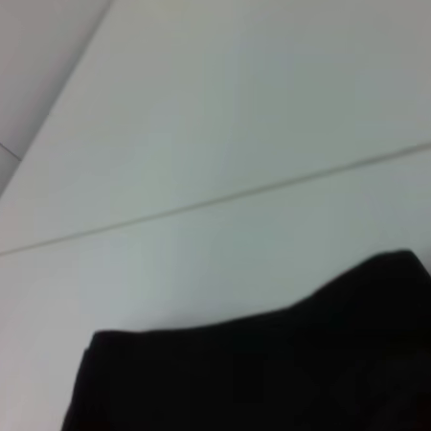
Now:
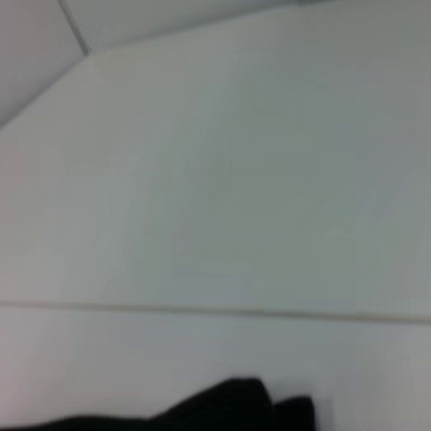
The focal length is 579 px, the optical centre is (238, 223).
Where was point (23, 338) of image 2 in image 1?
[152, 250]
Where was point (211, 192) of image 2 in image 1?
[290, 64]
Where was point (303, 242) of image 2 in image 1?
[403, 80]
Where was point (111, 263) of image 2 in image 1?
[211, 162]
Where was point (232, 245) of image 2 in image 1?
[327, 107]
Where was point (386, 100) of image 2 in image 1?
out of view
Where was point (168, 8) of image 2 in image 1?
out of view
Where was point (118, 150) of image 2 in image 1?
[185, 55]
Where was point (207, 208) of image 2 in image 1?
[290, 80]
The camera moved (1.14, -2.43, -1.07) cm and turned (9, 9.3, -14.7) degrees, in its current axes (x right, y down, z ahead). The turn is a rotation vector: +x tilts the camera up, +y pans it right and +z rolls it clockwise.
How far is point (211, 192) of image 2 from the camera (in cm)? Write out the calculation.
Match in image 1: (290, 64)
Lens distortion: small
With the camera's turn undone = (290, 64) rotated by (-9, -9.3, 14.7) degrees = (222, 164)
Parallax in y = 164 - 192 = -28 px
Pixels from centre = 164 - 223 = -59 px
Depth = (focal length * move down - pixels from centre * move ahead) / parallax = (579 * (-2.43) - (-59) * (-1.07)) / (-28) = (-1406.97 - 63.13) / (-28) = -1470.1 / (-28) = 52.5 cm
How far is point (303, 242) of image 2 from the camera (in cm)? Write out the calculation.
Match in image 1: (403, 80)
Lens distortion: small
With the camera's turn undone = (403, 80) rotated by (-9, -9.3, 14.7) degrees = (321, 208)
Parallax in y = 208 - 242 = -34 px
Pixels from centre = 208 - 223 = -15 px
Depth = (focal length * move down - pixels from centre * move ahead) / parallax = (579 * (-2.43) - (-15) * (-1.07)) / (-34) = (-1406.97 - 16.05) / (-34) = -1423.02 / (-34) = 41.9 cm
